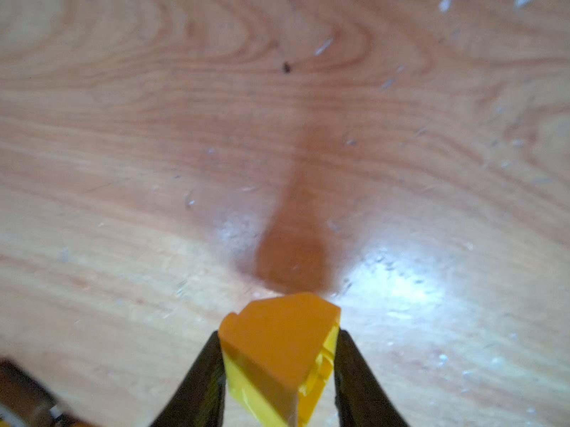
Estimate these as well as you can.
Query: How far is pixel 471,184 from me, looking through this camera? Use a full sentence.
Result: From the viewpoint of this photo, pixel 471,184 is 3.3 inches away.
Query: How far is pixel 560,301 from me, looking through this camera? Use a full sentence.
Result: From the viewpoint of this photo, pixel 560,301 is 3.8 inches away.
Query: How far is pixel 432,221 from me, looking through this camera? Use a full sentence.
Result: From the viewpoint of this photo, pixel 432,221 is 3.6 inches away.
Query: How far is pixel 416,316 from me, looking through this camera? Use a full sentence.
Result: From the viewpoint of this photo, pixel 416,316 is 4.3 inches away.
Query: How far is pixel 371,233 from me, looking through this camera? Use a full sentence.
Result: From the viewpoint of this photo, pixel 371,233 is 3.8 inches away.
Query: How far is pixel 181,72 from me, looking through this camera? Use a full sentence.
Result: From the viewpoint of this photo, pixel 181,72 is 3.2 inches away.
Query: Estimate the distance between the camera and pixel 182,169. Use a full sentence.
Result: The camera depth at pixel 182,169 is 3.8 inches.
